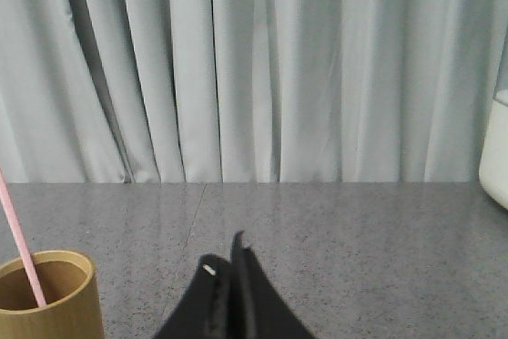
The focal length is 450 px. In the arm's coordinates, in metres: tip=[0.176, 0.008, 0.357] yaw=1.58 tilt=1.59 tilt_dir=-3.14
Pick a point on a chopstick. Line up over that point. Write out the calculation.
Chopstick: pixel (15, 229)
Where the gripper would land: below the image
Offset right in the image ~ -0.175 m
Offset up in the image ~ 0.222 m
Image right, in the arm's axes = (cos(yaw), sin(yaw)) = (cos(1.58), sin(1.58)) = (-0.009, 1.000)
Image up, in the arm's axes = (-sin(yaw), cos(yaw)) = (-1.000, -0.009)
Move = offset right * image right + offset up * image up = -0.175 * (-0.009, 1.000) + 0.222 * (-1.000, -0.009) = (-0.220, -0.177) m
Goal = tip + move = (0.176, 0.008) + (-0.220, -0.177) = (-0.044, -0.169) m
Distance to move = sqrt((-0.220)**2 + (-0.177)**2) = 0.282 m
Lined up to begin with (within 0.02 m)? 0.282 >= 0.02, so no
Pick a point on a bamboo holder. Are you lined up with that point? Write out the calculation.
Bamboo holder: pixel (46, 330)
Where the gripper would land: below the image
Offset right in the image ~ -0.133 m
Offset up in the image ~ 0.153 m
Image right, in the arm's axes = (cos(yaw), sin(yaw)) = (cos(1.58), sin(1.58)) = (-0.009, 1.000)
Image up, in the arm's axes = (-sin(yaw), cos(yaw)) = (-1.000, -0.009)
Move = offset right * image right + offset up * image up = -0.133 * (-0.009, 1.000) + 0.153 * (-1.000, -0.009) = (-0.152, -0.134) m
Goal = tip + move = (0.176, 0.008) + (-0.152, -0.134) = (0.024, -0.126) m
Distance to move = sqrt((-0.152)**2 + (-0.134)**2) = 0.203 m
Lined up (within 0.02 m)? 0.203 >= 0.02, so no
